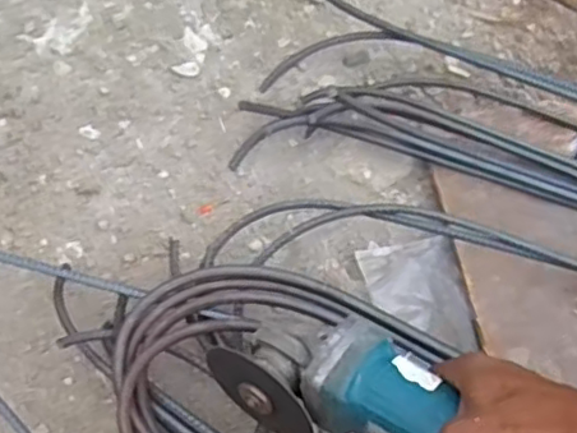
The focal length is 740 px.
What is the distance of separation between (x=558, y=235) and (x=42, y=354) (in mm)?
494

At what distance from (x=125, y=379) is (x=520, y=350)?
33.5 centimetres

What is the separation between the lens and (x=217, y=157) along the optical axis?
771 mm

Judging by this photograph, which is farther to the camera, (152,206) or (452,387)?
(152,206)

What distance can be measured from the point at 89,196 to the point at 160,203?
0.232 feet

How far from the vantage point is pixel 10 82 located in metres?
0.777

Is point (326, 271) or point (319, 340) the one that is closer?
point (319, 340)

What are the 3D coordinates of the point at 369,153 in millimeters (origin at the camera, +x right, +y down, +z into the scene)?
(83, -62, 781)

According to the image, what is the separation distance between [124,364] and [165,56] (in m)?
0.379

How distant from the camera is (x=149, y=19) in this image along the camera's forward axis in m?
0.841

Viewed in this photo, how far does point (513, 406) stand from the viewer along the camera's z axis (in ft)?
1.400

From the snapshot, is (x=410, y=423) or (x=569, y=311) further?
(x=569, y=311)

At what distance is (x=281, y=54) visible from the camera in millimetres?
852

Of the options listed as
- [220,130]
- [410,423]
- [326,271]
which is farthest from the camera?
[220,130]

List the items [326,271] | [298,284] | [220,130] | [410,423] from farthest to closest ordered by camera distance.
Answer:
[220,130], [326,271], [298,284], [410,423]

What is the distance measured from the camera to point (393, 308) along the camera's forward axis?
2.261 feet

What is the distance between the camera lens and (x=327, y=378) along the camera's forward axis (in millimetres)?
480

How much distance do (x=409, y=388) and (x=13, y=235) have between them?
428mm

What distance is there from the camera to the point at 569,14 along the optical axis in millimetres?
963

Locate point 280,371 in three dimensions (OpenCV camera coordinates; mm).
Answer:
(-6, 107, 503)

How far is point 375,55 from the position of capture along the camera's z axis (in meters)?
0.883

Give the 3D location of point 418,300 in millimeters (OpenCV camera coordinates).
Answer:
(121, 80, 697)

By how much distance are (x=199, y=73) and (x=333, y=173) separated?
0.617 ft
